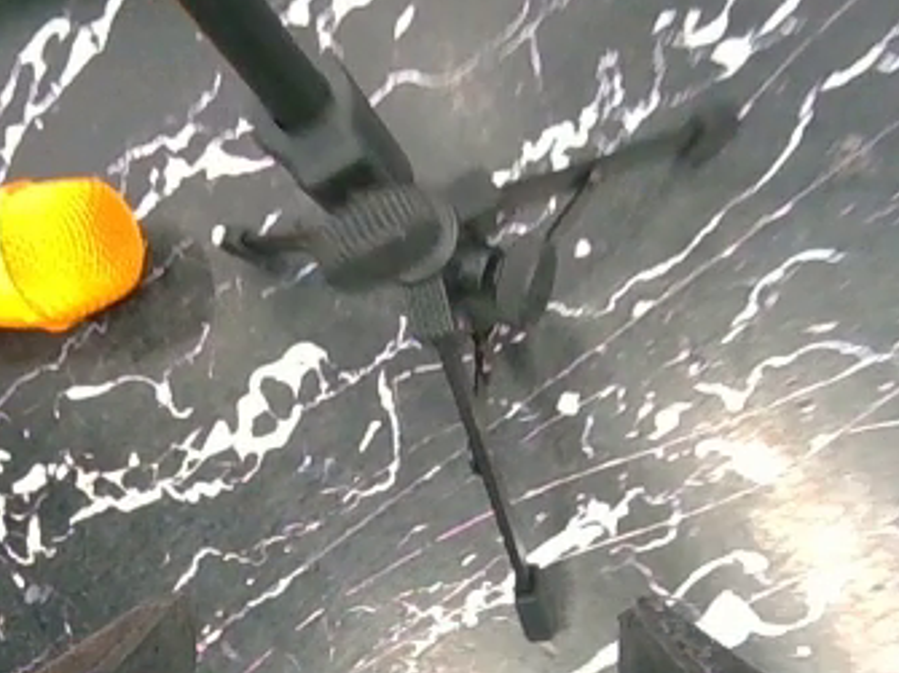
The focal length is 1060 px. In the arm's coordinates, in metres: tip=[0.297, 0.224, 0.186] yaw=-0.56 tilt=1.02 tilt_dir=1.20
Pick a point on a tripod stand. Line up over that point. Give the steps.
Tripod stand: pixel (401, 231)
Going straight down, the gripper lands at: (584, 619)
Gap right in the image ≈ -0.006 m
Gap up in the image ≈ 0.064 m
Image right, in the arm's axes = (cos(yaw), sin(yaw)) = (cos(-0.56), sin(-0.56)) = (0.847, -0.531)
Image up, in the arm's axes = (-sin(yaw), cos(yaw)) = (0.531, 0.847)
Move = gap right × image right + gap up × image up = -0.006 × (0.847, -0.531) + 0.064 × (0.531, 0.847) = (0.029, 0.057) m
New position = tip + move = (0.297, 0.224) + (0.029, 0.057) = (0.326, 0.281) m
Distance to move = √(0.029² + 0.057²) = 0.064 m
Lined up already (within 0.02 m)? 0.064 ≥ 0.02, so no
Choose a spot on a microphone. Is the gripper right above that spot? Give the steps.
Microphone: pixel (44, 256)
Going straight down, the gripper lands at: (584, 619)
Gap right in the image ≈ -0.164 m
Gap up in the image ≈ 0.114 m
Image right, in the arm's axes = (cos(yaw), sin(yaw)) = (cos(-0.56), sin(-0.56)) = (0.847, -0.531)
Image up, in the arm's axes = (-sin(yaw), cos(yaw)) = (0.531, 0.847)
Move = gap right × image right + gap up × image up = -0.164 × (0.847, -0.531) + 0.114 × (0.531, 0.847) = (-0.078, 0.184) m
New position = tip + move = (0.297, 0.224) + (-0.078, 0.184) = (0.219, 0.408) m
Distance to move = √((-0.078)² + 0.184²) = 0.200 m
Lined up (within 0.02 m)? 0.200 ≥ 0.02, so no
